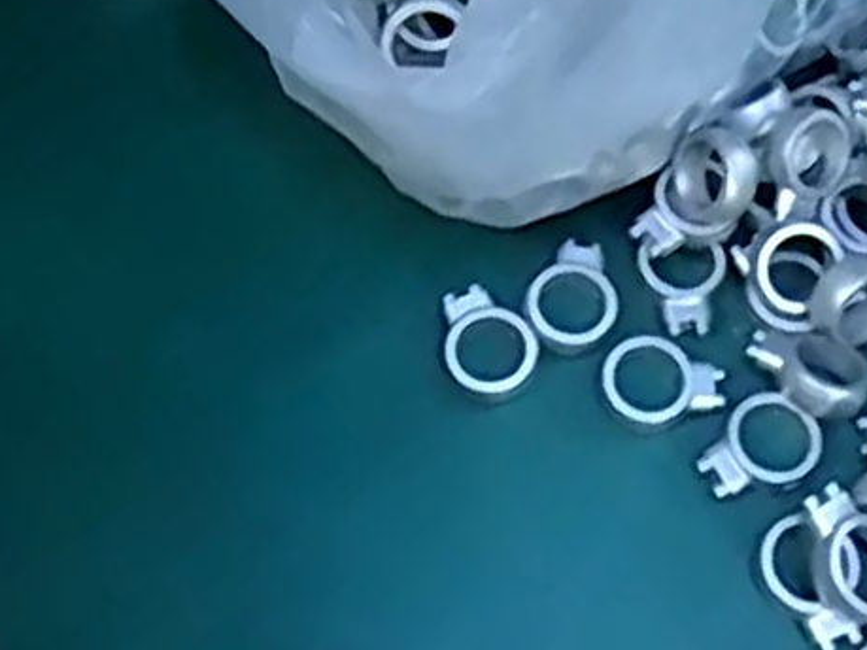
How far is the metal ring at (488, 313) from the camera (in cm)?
35.6
